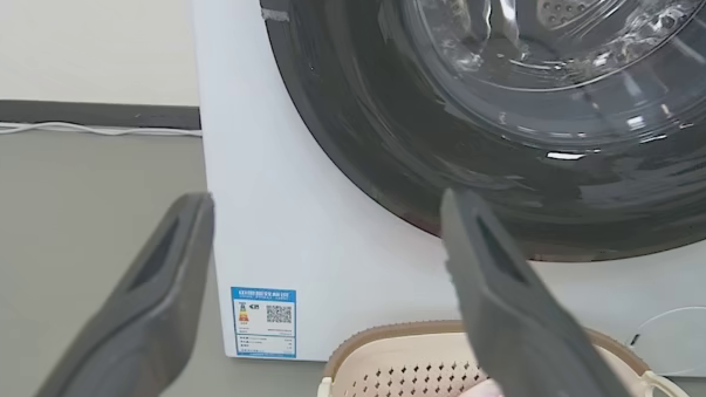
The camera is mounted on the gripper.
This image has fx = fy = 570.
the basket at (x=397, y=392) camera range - 58.4 cm
